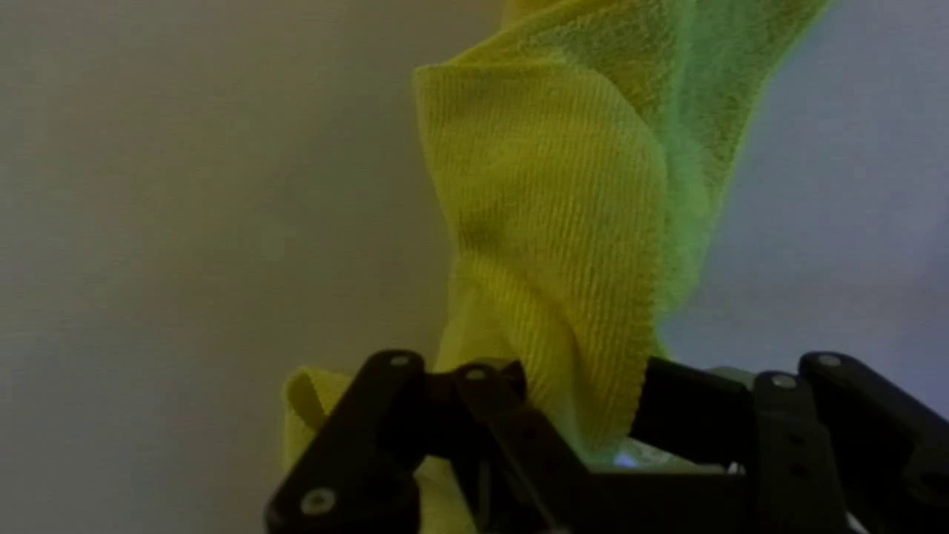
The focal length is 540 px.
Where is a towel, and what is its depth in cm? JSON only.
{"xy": [584, 116], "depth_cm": 14.7}
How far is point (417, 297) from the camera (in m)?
0.222
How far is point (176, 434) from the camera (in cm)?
24.2
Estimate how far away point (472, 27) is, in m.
0.201
